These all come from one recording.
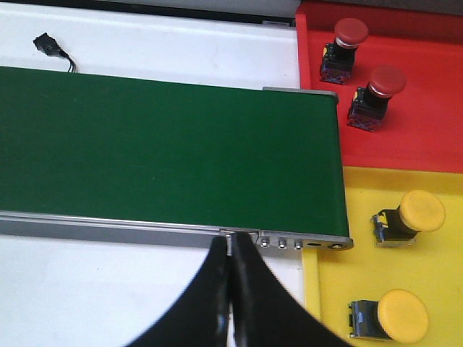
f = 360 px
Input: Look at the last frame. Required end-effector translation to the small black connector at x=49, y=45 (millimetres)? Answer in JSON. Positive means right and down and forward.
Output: {"right_mm": -231, "down_mm": -53, "forward_mm": 375}
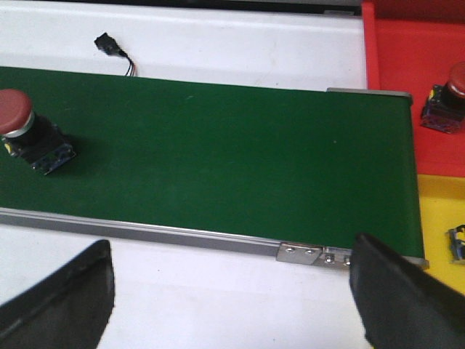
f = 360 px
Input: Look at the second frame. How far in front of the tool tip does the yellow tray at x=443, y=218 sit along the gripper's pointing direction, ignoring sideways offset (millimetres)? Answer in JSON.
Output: {"estimate_mm": 214}
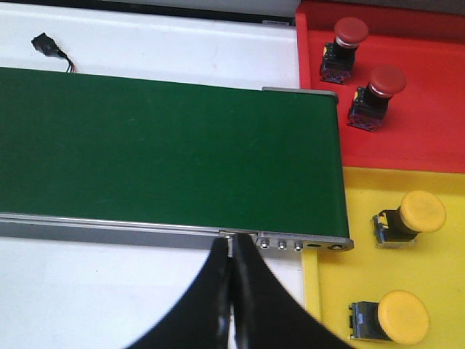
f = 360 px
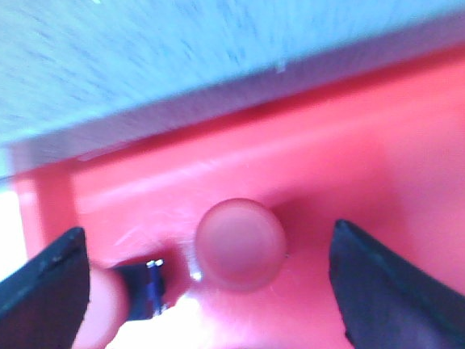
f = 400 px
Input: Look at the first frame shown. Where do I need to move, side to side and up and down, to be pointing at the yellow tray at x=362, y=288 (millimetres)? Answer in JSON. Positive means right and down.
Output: {"right_mm": 124, "down_mm": 162}
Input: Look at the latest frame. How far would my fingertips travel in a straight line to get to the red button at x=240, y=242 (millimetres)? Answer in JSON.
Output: {"estimate_mm": 49}
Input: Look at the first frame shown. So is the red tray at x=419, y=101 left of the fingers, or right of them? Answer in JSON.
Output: {"estimate": "right"}
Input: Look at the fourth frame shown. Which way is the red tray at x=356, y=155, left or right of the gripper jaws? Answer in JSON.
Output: {"estimate": "right"}
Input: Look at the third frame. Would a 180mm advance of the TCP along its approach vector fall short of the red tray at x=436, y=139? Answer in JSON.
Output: {"estimate": true}
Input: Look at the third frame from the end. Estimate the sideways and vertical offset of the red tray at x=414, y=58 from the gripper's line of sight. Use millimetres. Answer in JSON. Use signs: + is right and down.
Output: {"right_mm": 215, "down_mm": -40}
